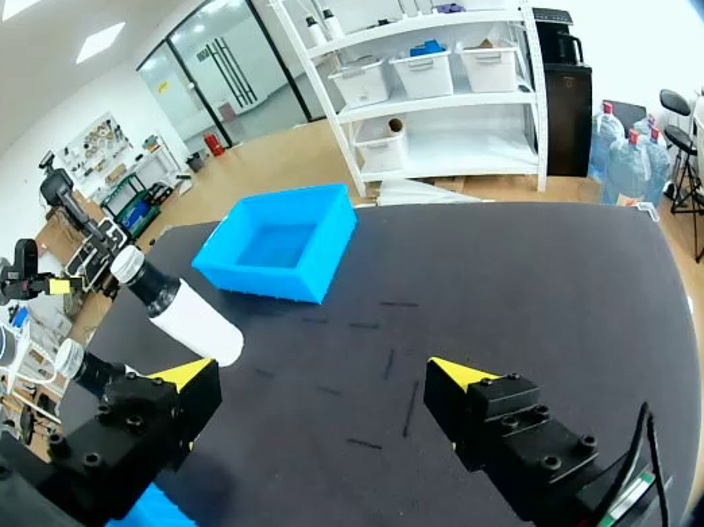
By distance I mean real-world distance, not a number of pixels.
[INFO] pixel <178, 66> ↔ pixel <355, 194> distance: 3.80m
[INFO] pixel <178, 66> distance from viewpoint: 2.96m
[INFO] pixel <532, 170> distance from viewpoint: 1.27m
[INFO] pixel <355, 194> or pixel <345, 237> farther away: pixel <355, 194>
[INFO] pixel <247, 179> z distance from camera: 2.84m
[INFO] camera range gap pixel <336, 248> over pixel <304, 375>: 0.09m
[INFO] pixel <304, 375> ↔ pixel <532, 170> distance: 1.55m
